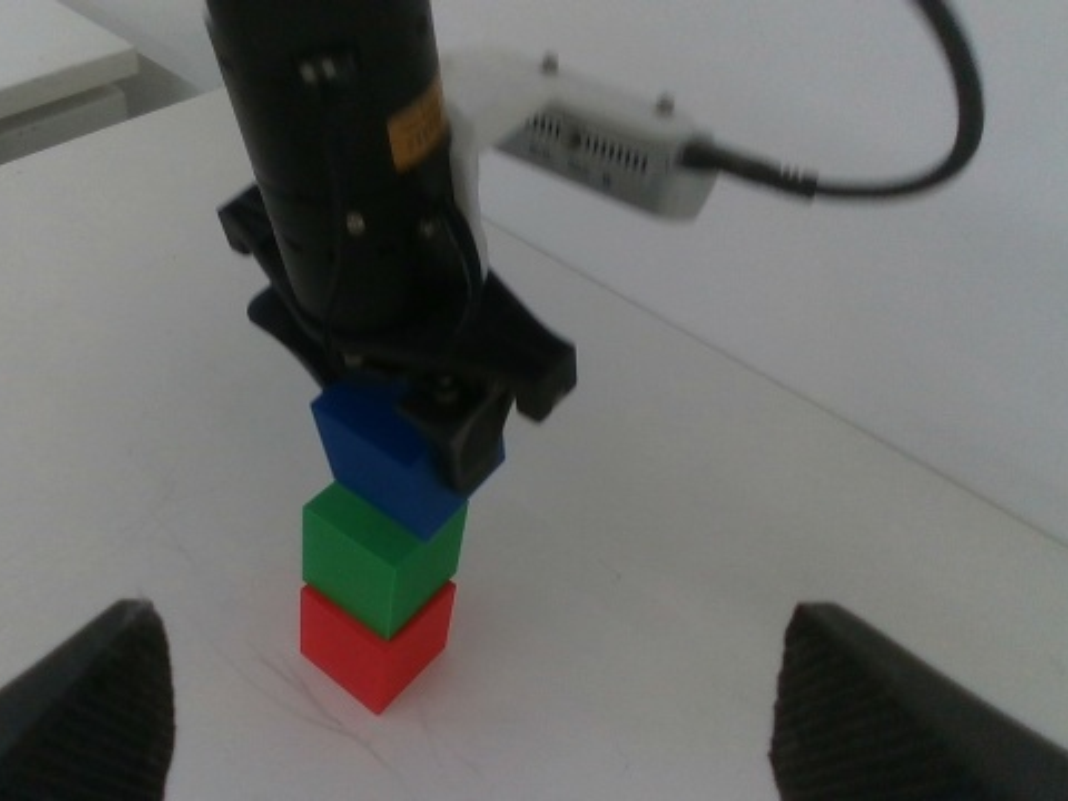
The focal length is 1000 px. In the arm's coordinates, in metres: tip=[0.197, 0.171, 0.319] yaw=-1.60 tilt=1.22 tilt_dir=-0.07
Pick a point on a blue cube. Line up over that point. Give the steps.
Blue cube: at (388, 455)
Going straight down, the gripper lands: below the image
Error right in the image: about -0.006 m
Error up in the image: about 0.188 m
Image right, in the arm's axes = (cos(yaw), sin(yaw)) = (cos(-1.60), sin(-1.60)) = (-0.029, -1.000)
Image up, in the arm's axes = (-sin(yaw), cos(yaw)) = (1.000, -0.029)
Move = error right * image right + error up * image up = -0.006 * (-0.029, -1.000) + 0.188 * (1.000, -0.029) = (0.188, 0.001) m
New position = tip + move = (0.197, 0.171) + (0.188, 0.001) = (0.385, 0.172) m
Distance to move = sqrt(0.188^2 + 0.001^2) = 0.188 m
Lined up to begin with (within 0.02 m)? 0.188 >= 0.02, so no
